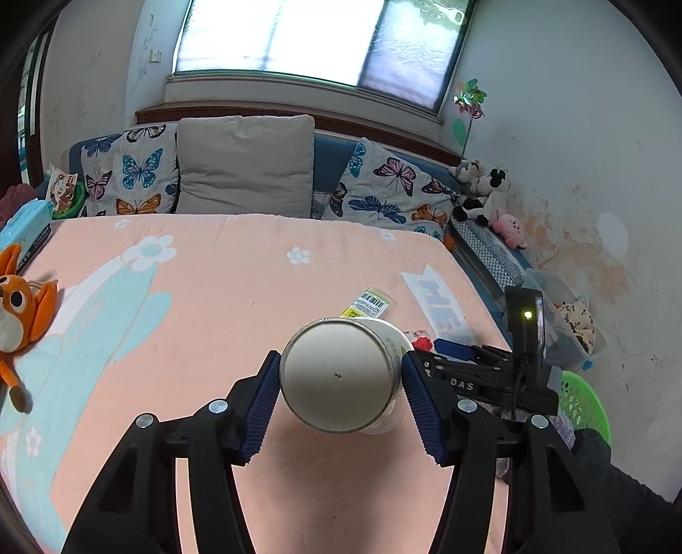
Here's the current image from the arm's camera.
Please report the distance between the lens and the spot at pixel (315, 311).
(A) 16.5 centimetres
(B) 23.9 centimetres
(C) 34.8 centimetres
(C)
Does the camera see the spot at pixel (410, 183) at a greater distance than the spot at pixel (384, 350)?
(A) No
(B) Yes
(B)
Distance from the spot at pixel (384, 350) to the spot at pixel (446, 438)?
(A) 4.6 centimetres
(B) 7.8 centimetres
(A)
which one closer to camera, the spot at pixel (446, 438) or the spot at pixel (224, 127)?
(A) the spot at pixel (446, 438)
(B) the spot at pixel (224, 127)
(A)
